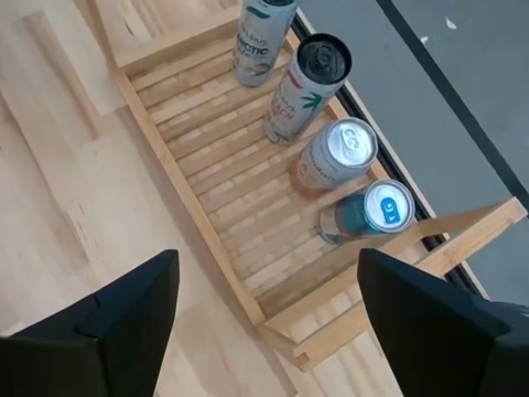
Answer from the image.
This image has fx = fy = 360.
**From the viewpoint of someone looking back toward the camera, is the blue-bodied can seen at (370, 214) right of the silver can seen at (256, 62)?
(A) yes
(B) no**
B

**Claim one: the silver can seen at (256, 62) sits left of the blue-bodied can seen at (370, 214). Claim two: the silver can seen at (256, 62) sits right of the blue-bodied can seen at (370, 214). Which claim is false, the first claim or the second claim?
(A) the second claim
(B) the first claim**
A

